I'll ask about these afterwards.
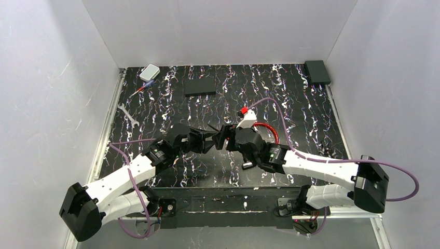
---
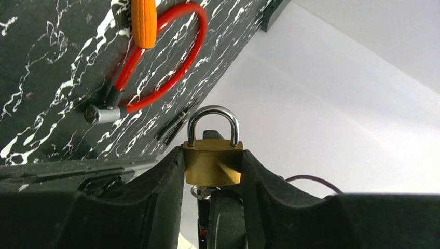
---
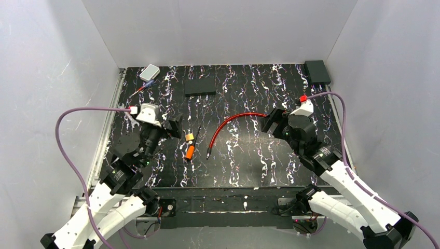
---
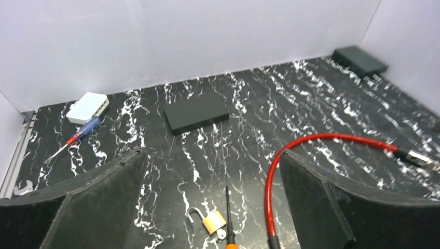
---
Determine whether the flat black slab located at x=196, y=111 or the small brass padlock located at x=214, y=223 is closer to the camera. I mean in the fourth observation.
the small brass padlock
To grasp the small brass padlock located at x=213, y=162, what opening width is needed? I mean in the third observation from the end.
about 37 mm
